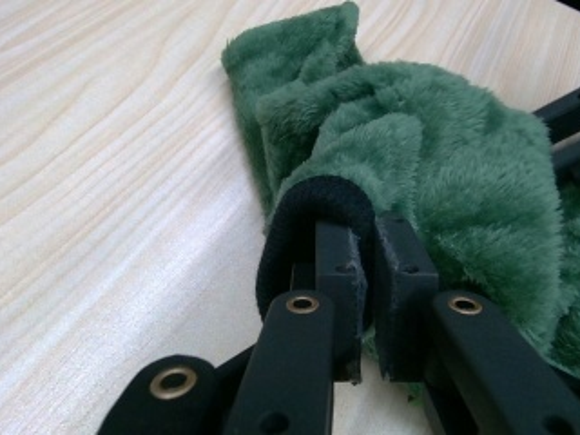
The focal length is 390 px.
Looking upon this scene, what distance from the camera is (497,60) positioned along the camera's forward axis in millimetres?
263

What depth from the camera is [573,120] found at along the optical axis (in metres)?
0.177

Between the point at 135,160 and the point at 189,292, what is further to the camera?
the point at 135,160

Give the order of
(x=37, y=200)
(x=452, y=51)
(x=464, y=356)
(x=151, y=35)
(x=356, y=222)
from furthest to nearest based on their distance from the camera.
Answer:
(x=452, y=51) > (x=151, y=35) > (x=37, y=200) > (x=356, y=222) > (x=464, y=356)

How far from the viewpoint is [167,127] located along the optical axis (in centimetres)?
20.2

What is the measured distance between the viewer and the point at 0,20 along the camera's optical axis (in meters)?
0.226

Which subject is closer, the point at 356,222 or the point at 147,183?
the point at 356,222

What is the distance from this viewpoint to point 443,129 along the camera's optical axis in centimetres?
12.3

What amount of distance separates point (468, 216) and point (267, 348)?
0.246 feet

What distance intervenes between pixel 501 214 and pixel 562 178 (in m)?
0.093

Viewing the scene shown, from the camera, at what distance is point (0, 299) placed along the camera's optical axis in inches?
6.06

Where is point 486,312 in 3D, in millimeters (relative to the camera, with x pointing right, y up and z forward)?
(35, -17, 67)

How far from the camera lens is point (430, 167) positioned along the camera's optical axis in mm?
119

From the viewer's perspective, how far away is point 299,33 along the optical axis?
204 millimetres

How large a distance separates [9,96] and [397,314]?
0.702 feet

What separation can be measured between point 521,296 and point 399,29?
0.226 m

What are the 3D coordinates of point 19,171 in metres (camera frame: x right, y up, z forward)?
(-0.117, 0.020, 0.182)
